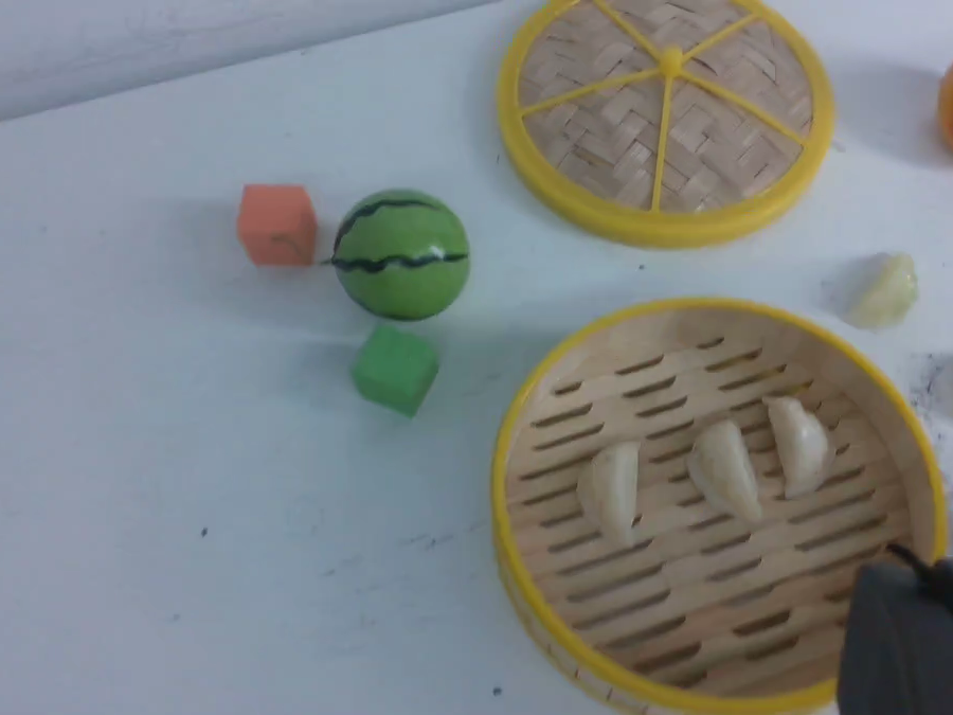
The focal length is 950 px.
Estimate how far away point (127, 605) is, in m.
0.51
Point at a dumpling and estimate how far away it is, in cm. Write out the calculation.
Position in the image: (606, 483)
Endpoints: (604, 537), (609, 446)
Size in the image = √((609 − 604)² + (537 − 446)²) = 91 px
Actual size ≈ 4.7 cm
Distance = focal length × actual size ÷ size in the image = 950 × 4.7 ÷ 91 = 49.1 cm
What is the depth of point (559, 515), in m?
0.49
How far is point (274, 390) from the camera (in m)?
0.56
